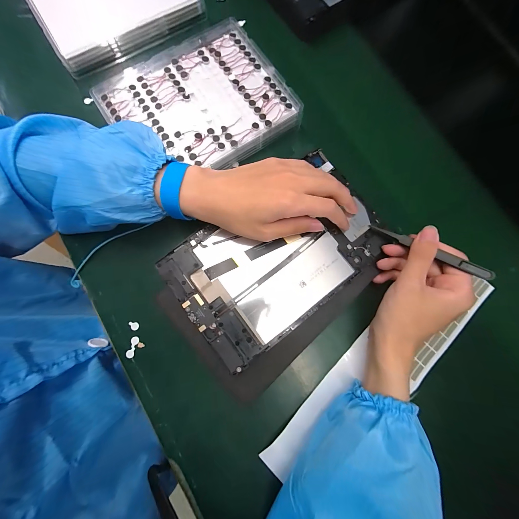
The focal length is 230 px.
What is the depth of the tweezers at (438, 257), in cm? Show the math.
Opposite edges: (369, 227), (494, 277)
Actual span parallel to the image plane ≈ 13.7 cm
Apparent span = √((494 − 369)² + (277 − 227)²) = 135 px
Distance = focal length × actual span ÷ apparent span = 230 × 13.7 ÷ 135 = 23.3 cm
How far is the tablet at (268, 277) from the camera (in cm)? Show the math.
Opposite edges: (179, 305), (378, 221)
Actual span parallel to the image plane ≈ 24.5 cm
Apparent span = √((378 − 179)² + (305 − 221)²) = 216 px
Distance = focal length × actual span ÷ apparent span = 230 × 24.5 ÷ 216 = 26.1 cm
